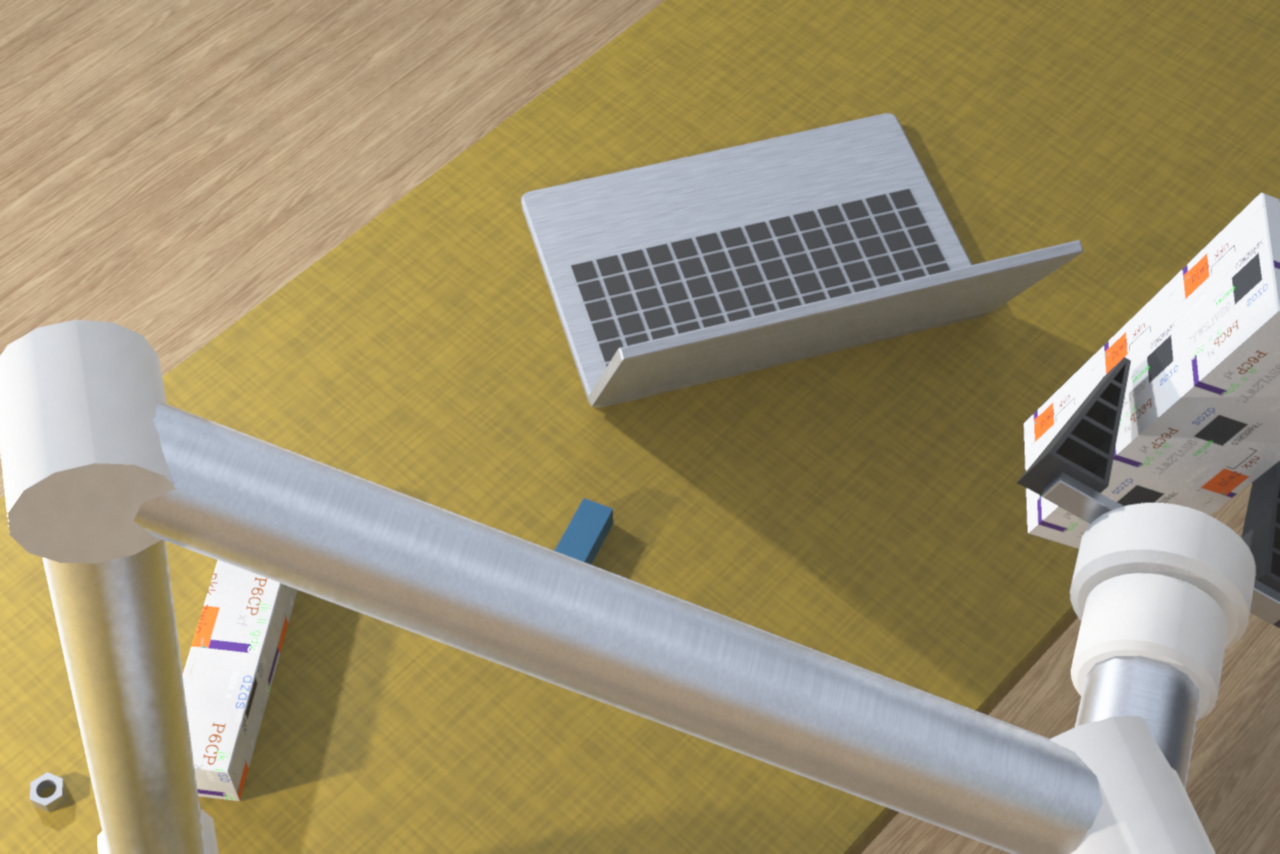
is the point at (x=851, y=614) closer than 0.8 m to the camera
[A] Yes
[B] No
B
Could you estimate how much farther the laptop at (x=759, y=259) is from the camera than the nut at (x=44, y=784)?
[A] 0.50 m
[B] 0.23 m
B
How much more distant than the point at (x=374, y=719) is the point at (x=942, y=155)?
[A] 0.18 m
[B] 0.28 m
[C] 0.44 m
B
distance from camera to the box at (x=233, y=674)?
[A] 1.20 m
[B] 2.19 m
[C] 4.02 m
[D] 0.65 m
A
Tell me the distance from the camera to the point at (x=1085, y=356).
[A] 1.38 m
[B] 2.52 m
A
Tell me how far into the scene the point at (x=334, y=141) sits, measured from the camera.
[A] 2.43 m
[B] 0.96 m
[C] 1.53 m
[D] 3.86 m
A
Work out how far the point at (x=275, y=624) is from the camera's viewpoint.
[A] 1.23 m
[B] 1.78 m
[C] 2.57 m
A
How far is the point at (x=479, y=336) from me, looking through this camera?
[A] 2.24 m
[B] 1.40 m
B
